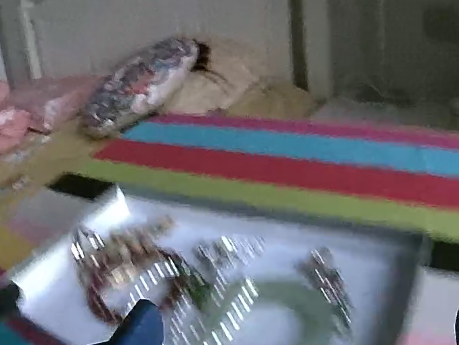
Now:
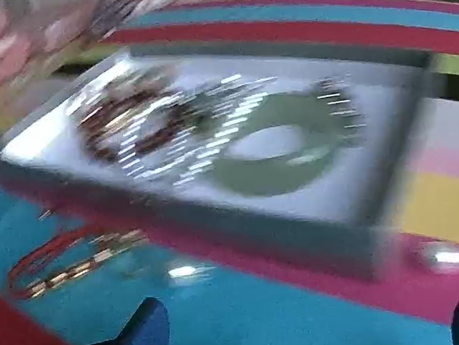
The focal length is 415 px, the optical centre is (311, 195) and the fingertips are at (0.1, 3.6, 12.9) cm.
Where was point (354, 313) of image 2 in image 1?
out of view
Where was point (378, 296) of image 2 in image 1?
out of view
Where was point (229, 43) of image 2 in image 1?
[225, 185]
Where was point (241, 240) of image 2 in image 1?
out of view
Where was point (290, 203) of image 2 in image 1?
out of view
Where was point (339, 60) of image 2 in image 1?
[332, 228]
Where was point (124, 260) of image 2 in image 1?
out of view
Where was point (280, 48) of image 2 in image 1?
[275, 205]
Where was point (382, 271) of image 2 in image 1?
out of view
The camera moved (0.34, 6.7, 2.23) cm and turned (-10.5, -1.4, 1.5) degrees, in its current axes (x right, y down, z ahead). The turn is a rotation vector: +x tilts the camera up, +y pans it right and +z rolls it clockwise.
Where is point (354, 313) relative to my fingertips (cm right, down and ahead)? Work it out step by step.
Match in image 1: out of view, so can't triangulate
Depth ≈ 15.7 cm
Right of the camera ≈ 1.7 cm
Down from the camera ≈ 4.6 cm
Offset = (right, down, depth) - fingertips = (1.7, 4.6, 15.7) - (0.1, 3.6, 12.9) = (1.6, 1.0, 2.8) cm
Would closing now pinch that exact spot? no
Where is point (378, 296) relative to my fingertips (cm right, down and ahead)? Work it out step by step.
Match in image 1: out of view, so can't triangulate
Depth ≈ 16.1 cm
Right of the camera = (x - centre x) * depth / focal length = (378 - 311) * 16.1 / 415 = 2.6 cm
Down from the camera = (y - centre y) * depth / focal length = (296 - 195) * 16.1 / 415 = 3.9 cm
Offset = (right, down, depth) - fingertips = (2.6, 3.9, 16.1) - (0.1, 3.6, 12.9) = (2.5, 0.3, 3.2) cm
Would closing now pinch that exact spot? no
